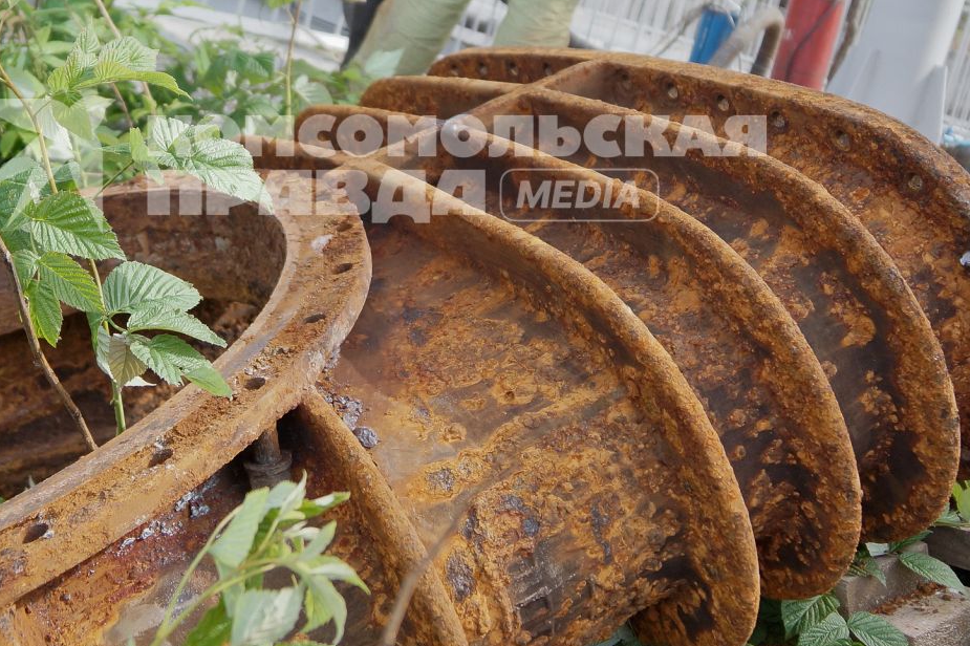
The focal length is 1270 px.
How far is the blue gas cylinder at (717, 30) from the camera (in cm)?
678.5
